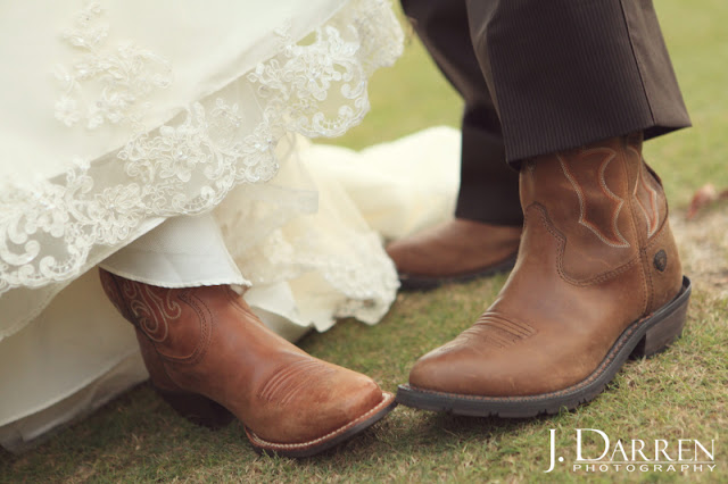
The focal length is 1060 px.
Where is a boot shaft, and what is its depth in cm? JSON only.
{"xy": [606, 216], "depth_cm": 100.7}
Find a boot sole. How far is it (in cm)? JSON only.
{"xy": [577, 394], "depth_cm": 97.1}
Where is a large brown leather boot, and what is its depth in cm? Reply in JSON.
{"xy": [243, 368], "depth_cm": 101.5}
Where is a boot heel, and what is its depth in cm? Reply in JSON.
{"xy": [666, 325], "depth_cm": 104.0}
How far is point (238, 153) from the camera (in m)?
1.002
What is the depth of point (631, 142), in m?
1.014
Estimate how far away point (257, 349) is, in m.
1.022
